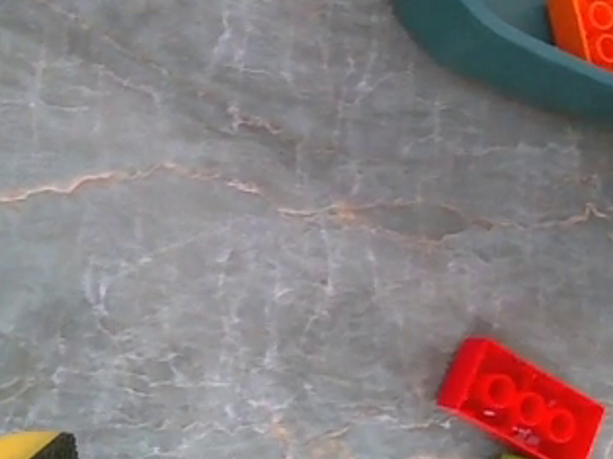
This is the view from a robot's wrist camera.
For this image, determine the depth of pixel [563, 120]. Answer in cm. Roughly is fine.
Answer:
Approximately 36 centimeters.
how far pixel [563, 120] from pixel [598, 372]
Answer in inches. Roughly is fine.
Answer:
I'd say 5 inches.
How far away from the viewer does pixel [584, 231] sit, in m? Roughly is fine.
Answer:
Depth: 0.35 meters.
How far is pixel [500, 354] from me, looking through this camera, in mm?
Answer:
Roughly 309 millimeters.
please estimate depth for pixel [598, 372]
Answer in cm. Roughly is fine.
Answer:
35 centimeters or so.
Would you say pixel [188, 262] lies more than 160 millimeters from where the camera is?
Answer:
Yes.
